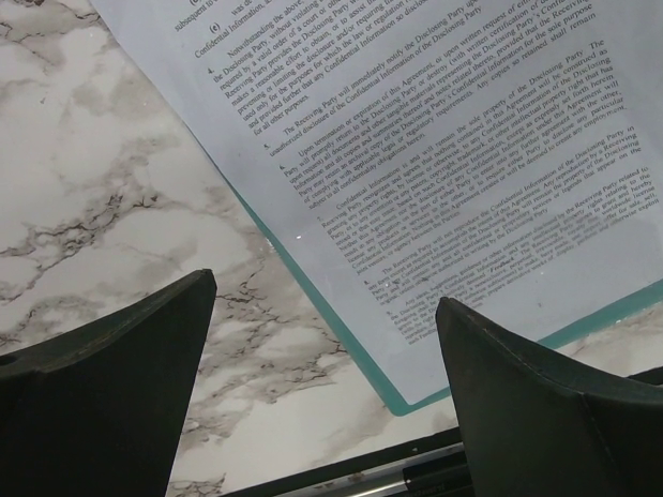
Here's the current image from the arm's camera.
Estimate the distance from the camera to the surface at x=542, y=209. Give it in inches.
approx. 9.0 inches

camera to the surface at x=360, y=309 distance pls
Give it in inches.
approx. 10.0 inches

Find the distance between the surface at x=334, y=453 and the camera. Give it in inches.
approx. 12.0 inches

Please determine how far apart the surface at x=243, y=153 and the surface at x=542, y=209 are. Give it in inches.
approx. 6.5 inches

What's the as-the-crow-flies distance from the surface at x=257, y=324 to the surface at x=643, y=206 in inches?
approx. 9.1 inches

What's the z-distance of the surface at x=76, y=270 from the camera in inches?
approx. 9.6 inches

